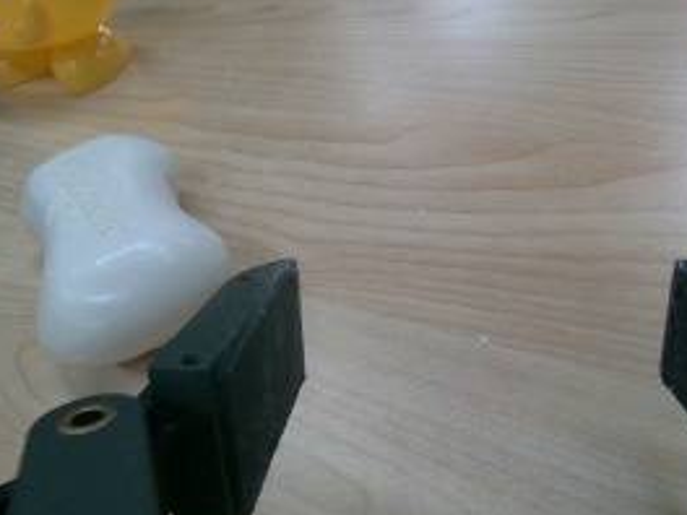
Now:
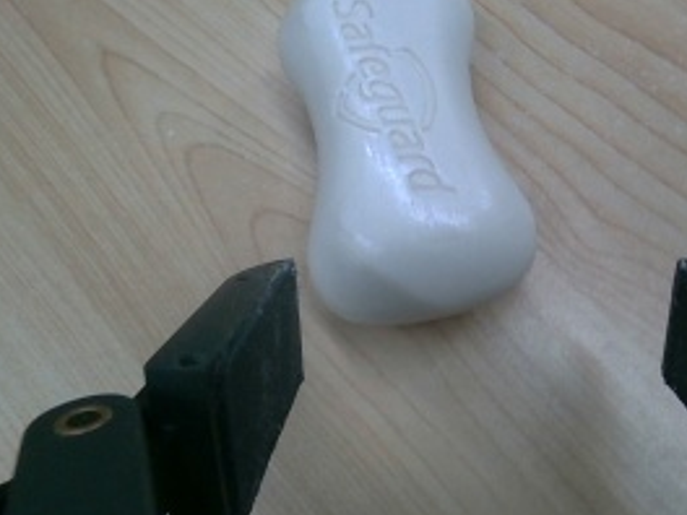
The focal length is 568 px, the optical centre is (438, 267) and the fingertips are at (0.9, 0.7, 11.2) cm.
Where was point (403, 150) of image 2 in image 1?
[97, 222]
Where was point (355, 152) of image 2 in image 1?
[63, 236]
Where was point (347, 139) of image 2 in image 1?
[57, 232]
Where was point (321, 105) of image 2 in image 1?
[42, 225]
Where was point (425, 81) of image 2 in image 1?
[117, 183]
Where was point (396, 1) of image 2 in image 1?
[95, 151]
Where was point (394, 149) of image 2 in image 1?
[91, 224]
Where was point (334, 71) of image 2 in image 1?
[48, 201]
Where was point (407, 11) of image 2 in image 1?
[104, 155]
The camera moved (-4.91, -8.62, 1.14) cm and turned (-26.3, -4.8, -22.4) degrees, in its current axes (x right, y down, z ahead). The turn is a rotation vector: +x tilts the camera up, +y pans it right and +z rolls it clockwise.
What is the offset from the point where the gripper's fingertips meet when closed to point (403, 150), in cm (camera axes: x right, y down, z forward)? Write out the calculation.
Match in image 1: (97, 222)
Lens distortion: small
With the camera's turn undone = (97, 222) rotated by (26.3, 4.8, 22.4) degrees = (198, -207)
Parallax in y = -207 - 150 = -357 px
Pixels from centre = -207 - 267 = -474 px
Depth = (focal length * move down - pixels from centre * move ahead) / parallax = (568 * (-8.62) - (-474) * 1.14) / (-357) = (-4896.16 - (-540.36)) / (-357) = -4355.8 / (-357) = 12.2 cm
Right of the camera = (x - centre x) * depth / focal length = (403 - 438) * 12.2 / 568 = -0.8 cm
Down from the camera = (y - centre y) * depth / focal length = (150 - 267) * 12.2 / 568 = -2.5 cm
From the fingertips = (right, down, depth) - fingertips = (-0.8, -2.5, 12.2) - (0.9, 0.7, 11.2) = (-1.7, -3.2, 1.0) cm
Would the fingertips close on that exact spot? no
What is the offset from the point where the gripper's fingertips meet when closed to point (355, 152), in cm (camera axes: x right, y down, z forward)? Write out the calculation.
Match in image 1: (63, 236)
Lens distortion: small
With the camera's turn undone = (63, 236) rotated by (26.3, 4.8, 22.4) degrees = (159, -203)
Parallax in y = -203 - 152 = -355 px
Pixels from centre = -203 - 267 = -470 px
Depth = (focal length * move down - pixels from centre * move ahead) / parallax = (568 * (-8.62) - (-470) * 1.14) / (-355) = (-4896.16 - (-535.8)) / (-355) = -4360.36 / (-355) = 12.3 cm
Right of the camera = (x - centre x) * depth / focal length = (355 - 438) * 12.3 / 568 = -1.8 cm
Down from the camera = (y - centre y) * depth / focal length = (152 - 267) * 12.3 / 568 = -2.5 cm
From the fingertips = (right, down, depth) - fingertips = (-1.8, -2.5, 12.3) - (0.9, 0.7, 11.2) = (-2.7, -3.2, 1.1) cm
Would the fingertips close on that exact spot? no
